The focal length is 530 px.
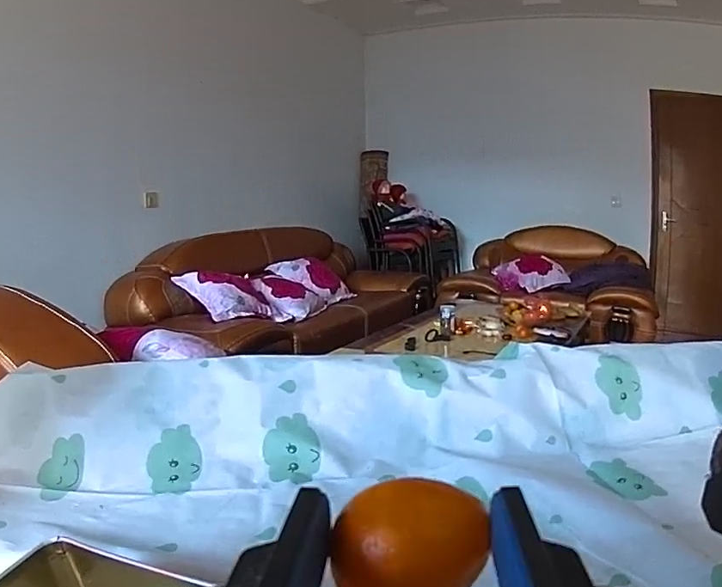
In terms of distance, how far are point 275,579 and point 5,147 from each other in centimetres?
269.3

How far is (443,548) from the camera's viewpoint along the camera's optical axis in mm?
101

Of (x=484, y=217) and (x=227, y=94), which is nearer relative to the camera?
(x=227, y=94)

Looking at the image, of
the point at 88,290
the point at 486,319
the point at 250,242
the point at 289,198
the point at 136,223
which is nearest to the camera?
the point at 486,319

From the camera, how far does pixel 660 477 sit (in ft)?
1.049

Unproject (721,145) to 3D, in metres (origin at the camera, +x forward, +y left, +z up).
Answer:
(3.494, -2.913, 1.351)

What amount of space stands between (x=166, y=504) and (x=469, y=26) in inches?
194.61

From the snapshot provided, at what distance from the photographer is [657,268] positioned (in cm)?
385.8

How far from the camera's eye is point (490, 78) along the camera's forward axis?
4.337 metres

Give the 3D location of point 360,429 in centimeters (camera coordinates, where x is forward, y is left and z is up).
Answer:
(39.4, 0.1, -10.4)

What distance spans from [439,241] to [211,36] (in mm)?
2445

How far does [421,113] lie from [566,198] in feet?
5.055

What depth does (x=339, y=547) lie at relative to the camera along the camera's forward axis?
10.4 centimetres

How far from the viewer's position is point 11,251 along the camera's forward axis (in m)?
2.101

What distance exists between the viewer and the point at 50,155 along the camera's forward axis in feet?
7.403

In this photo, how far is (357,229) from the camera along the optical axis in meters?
4.784

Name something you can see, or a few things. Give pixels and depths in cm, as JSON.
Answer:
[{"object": "orange fruit", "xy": [410, 549], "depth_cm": 10.0}]

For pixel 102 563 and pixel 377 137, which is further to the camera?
pixel 377 137
